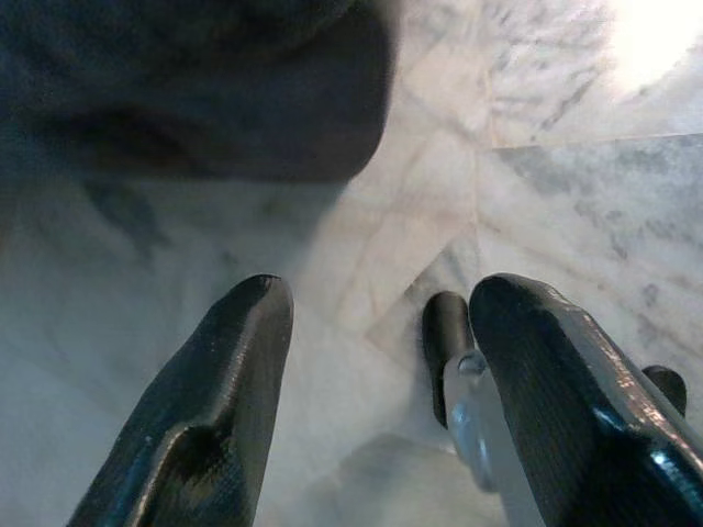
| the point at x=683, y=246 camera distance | 622 mm |
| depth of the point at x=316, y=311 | 669 mm |
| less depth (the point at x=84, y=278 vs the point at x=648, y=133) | The point at x=648, y=133 |
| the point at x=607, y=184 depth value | 635 mm |
